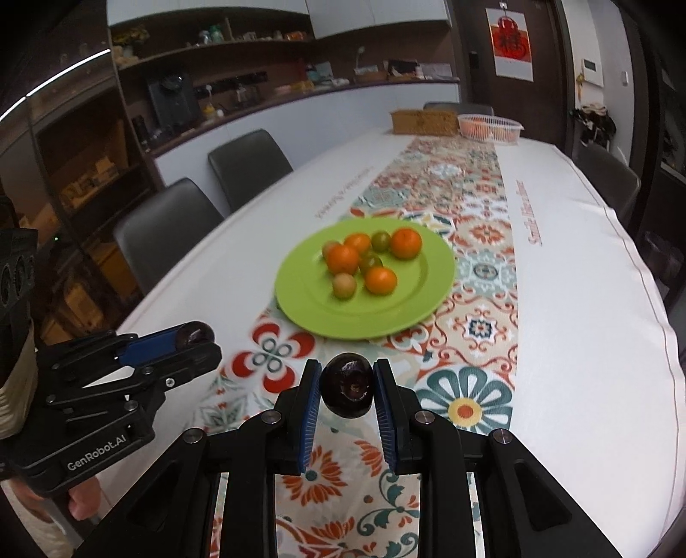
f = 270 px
the orange seen at x=406, y=241, width
Around 3.9 centimetres
What depth would a depth sensor at the camera report for the small yellow-green round fruit seen at x=344, y=285?
Around 28.8 centimetres
